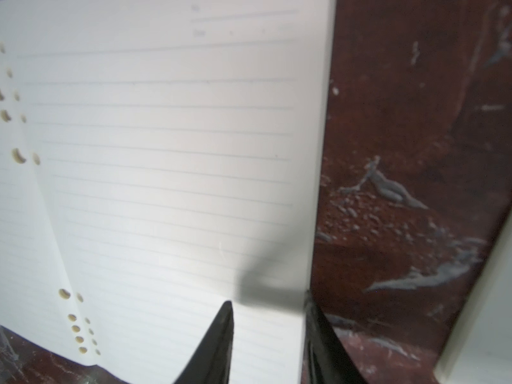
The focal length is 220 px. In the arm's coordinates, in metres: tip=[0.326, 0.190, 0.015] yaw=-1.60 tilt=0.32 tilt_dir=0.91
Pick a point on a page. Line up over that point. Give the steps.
Page: at (15, 274)
Where the gripper would land: (272, 301)
Gap right in the picture ≈ -0.183 m
Gap up in the picture ≈ -0.021 m (as if seen from straight overhead; perspective puts the point's pixel above the landing spot)
Picture right, in the arm's axes = (cos(yaw), sin(yaw)) = (cos(-1.60), sin(-1.60)) = (-0.029, -1.000)
Picture up, in the arm's axes = (-sin(yaw), cos(yaw)) = (1.000, -0.029)
Move = gap right · picture right + gap up · picture up = -0.183 · (-0.029, -1.000) + (-0.021) · (1.000, -0.029) = (-0.016, 0.184) m
Target = tip + move = (0.326, 0.190) + (-0.016, 0.184) = (0.310, 0.374) m
Distance to move = √((-0.016)² + 0.184²) = 0.185 m
Lined up already (within 0.02 m)? 0.185 ≥ 0.02, so no
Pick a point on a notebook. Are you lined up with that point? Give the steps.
Notebook: at (146, 112)
Where the gripper would land: (272, 301)
Gap right in the picture ≈ -0.048 m
Gap up in the picture ≈ 0.078 m
Picture right, in the arm's axes = (cos(yaw), sin(yaw)) = (cos(-1.60), sin(-1.60)) = (-0.029, -1.000)
Picture up, in the arm's axes = (-sin(yaw), cos(yaw)) = (1.000, -0.029)
Move = gap right · picture right + gap up · picture up = -0.048 · (-0.029, -1.000) + 0.078 · (1.000, -0.029) = (0.079, 0.046) m
Target = tip + move = (0.326, 0.190) + (0.079, 0.046) = (0.405, 0.236) m
Distance to move = √(0.079² + 0.046²) = 0.091 m
Lined up (within 0.02 m)? 0.091 ≥ 0.02, so no
